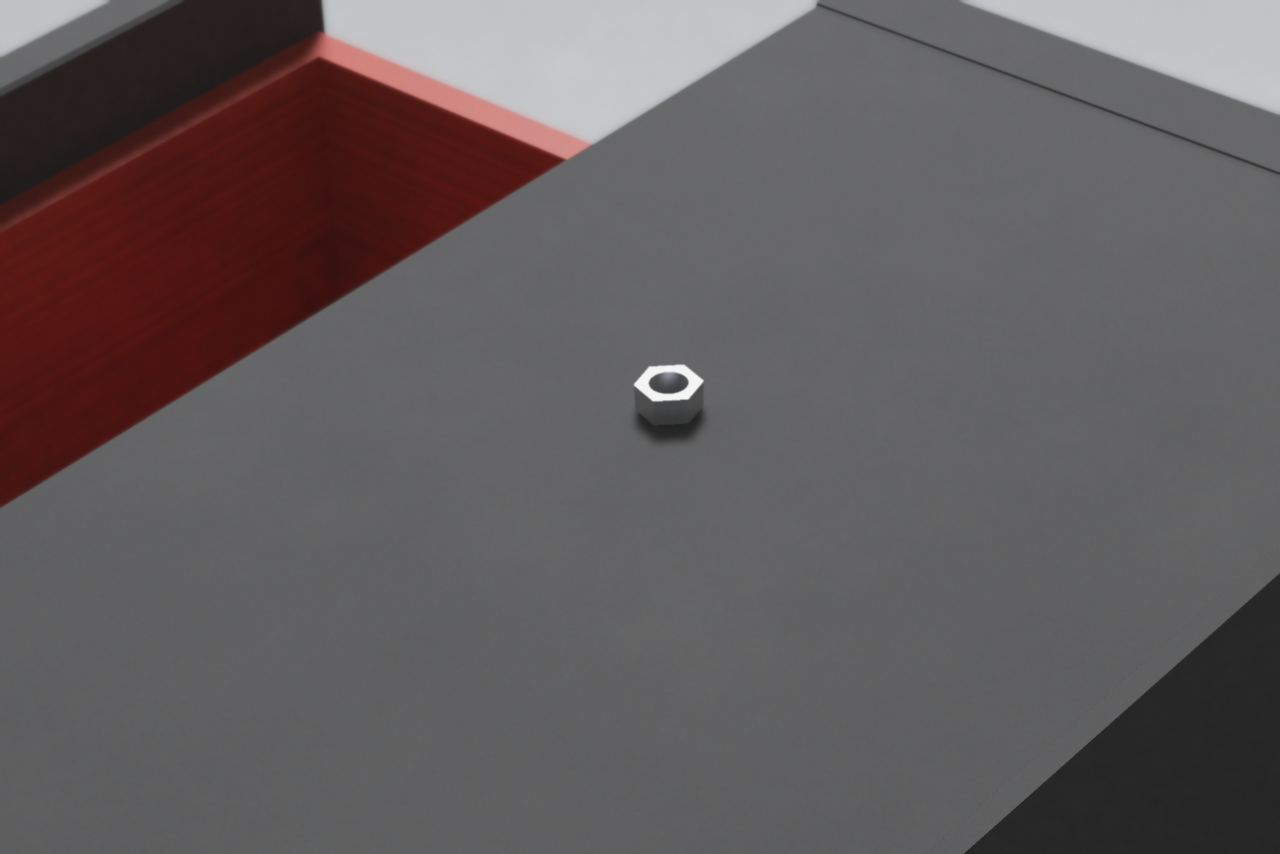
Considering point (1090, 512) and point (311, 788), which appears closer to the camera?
point (311, 788)

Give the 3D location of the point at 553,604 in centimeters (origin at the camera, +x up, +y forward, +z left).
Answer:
(-2.7, 53.4, 1.3)

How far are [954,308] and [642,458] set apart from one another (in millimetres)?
67

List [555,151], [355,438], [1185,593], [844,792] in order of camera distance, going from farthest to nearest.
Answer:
[555,151], [355,438], [1185,593], [844,792]

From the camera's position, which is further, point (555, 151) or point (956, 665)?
point (555, 151)

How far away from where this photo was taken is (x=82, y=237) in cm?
72.8

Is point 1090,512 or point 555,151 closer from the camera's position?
point 1090,512

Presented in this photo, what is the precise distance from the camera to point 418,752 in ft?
1.66

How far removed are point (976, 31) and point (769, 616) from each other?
18.3 centimetres

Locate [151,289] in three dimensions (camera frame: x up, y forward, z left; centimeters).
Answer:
(2.9, 75.0, 10.3)

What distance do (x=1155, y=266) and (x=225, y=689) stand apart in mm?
184

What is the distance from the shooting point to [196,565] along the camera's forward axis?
545 mm

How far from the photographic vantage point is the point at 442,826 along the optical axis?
1.620ft

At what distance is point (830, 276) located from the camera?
60.6 cm

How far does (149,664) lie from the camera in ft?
1.72

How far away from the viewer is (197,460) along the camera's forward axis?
0.57 m

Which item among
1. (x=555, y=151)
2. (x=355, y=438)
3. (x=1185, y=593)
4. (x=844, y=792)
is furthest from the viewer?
(x=555, y=151)

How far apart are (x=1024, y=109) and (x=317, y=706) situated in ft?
0.67

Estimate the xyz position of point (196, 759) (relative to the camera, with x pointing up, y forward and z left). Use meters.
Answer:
(-0.047, 0.507, 0.063)

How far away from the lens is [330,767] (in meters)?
0.51

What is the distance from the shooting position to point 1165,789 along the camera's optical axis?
0.53m

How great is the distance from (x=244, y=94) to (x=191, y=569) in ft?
0.75
